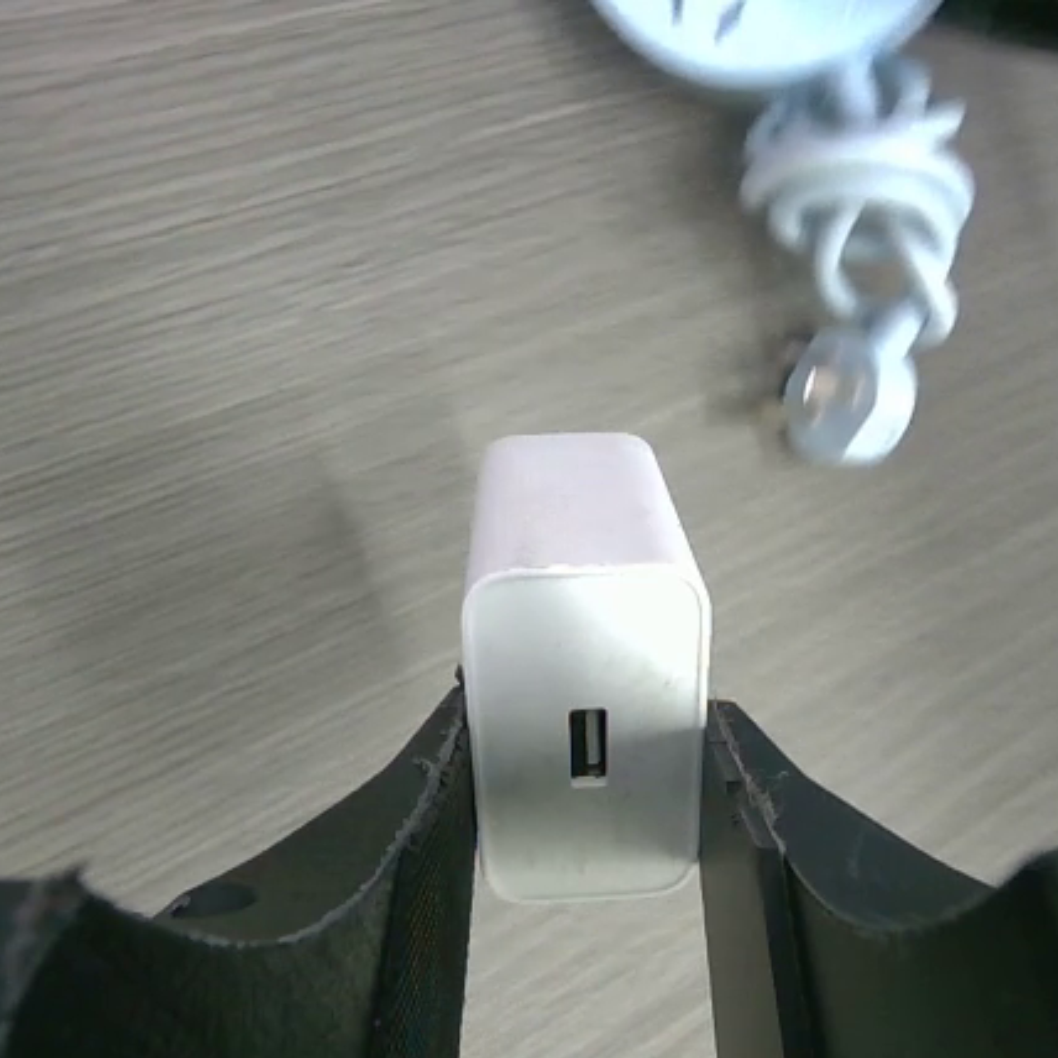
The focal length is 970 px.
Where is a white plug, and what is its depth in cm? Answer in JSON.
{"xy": [587, 606], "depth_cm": 12.0}
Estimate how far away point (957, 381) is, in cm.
32.2
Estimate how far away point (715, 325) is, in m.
0.28
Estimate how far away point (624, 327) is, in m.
0.27
